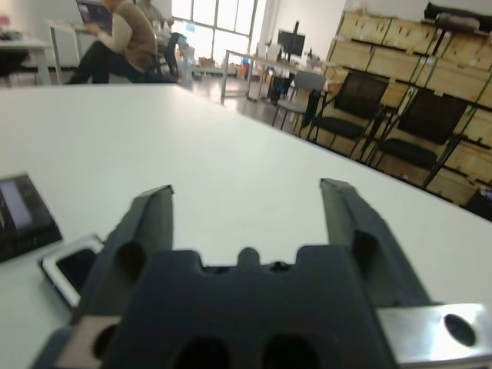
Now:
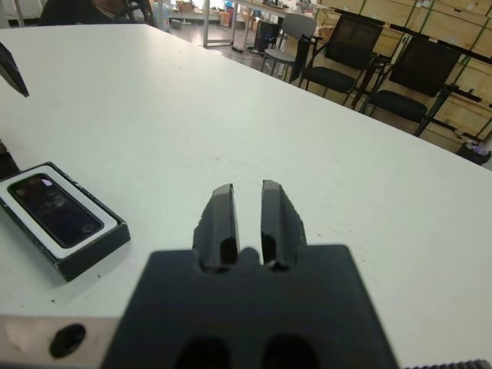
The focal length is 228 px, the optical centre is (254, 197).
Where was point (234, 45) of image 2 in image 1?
[249, 95]
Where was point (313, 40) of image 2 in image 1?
[322, 93]
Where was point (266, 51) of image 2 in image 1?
[278, 102]
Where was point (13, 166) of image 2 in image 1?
[58, 233]
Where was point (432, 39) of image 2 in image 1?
[437, 93]
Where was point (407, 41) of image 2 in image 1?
[413, 94]
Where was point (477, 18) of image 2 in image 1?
[480, 74]
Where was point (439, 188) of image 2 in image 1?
[463, 254]
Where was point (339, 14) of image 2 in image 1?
[346, 72]
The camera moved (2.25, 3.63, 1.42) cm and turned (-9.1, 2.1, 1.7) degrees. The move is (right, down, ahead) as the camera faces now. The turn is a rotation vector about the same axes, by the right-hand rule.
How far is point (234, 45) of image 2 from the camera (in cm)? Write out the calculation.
Same point in image 1: (249, 95)
Lens distortion: small
With the camera's turn undone = (249, 95) rotated by (9.1, -2.1, -1.7) degrees = (236, 48)
Disparity in y = 48 - 45 = 3 px, too small to triangulate
Estimated depth ≈ 314.3 cm
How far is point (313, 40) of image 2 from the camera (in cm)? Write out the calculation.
Same point in image 1: (322, 93)
Lens distortion: small
With the camera's turn undone = (322, 93) rotated by (9.1, -2.1, -1.7) degrees = (315, 45)
Disparity in y = 45 - 40 = 5 px, too small to triangulate
Estimated depth ≈ 185.6 cm
